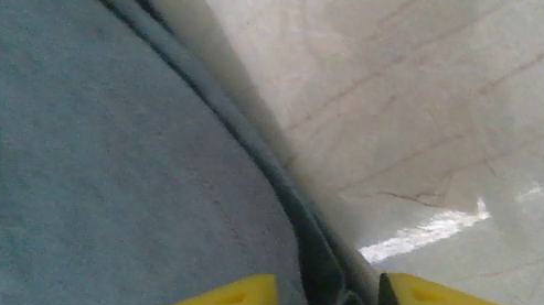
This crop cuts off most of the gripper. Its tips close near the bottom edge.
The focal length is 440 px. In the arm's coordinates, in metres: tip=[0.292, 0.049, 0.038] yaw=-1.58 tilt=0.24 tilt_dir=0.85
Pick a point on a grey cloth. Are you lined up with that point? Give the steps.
Grey cloth: pixel (131, 195)
Where the gripper would land: (346, 230)
Gap right in the picture: about -0.057 m
Gap up in the picture: about 0.011 m
Picture right, in the arm's axes = (cos(yaw), sin(yaw)) = (cos(-1.58), sin(-1.58)) = (-0.009, -1.000)
Picture up, in the arm's axes = (-sin(yaw), cos(yaw)) = (1.000, -0.009)
Move = gap right * picture right + gap up * picture up = -0.057 * (-0.009, -1.000) + 0.011 * (1.000, -0.009) = (0.012, 0.057) m
Goal = tip + move = (0.292, 0.049) + (0.012, 0.057) = (0.304, 0.106) m
Length of the move = sqrt(0.012^2 + 0.057^2) = 0.058 m
Lined up (within 0.02 m)? 0.058 >= 0.02, so no
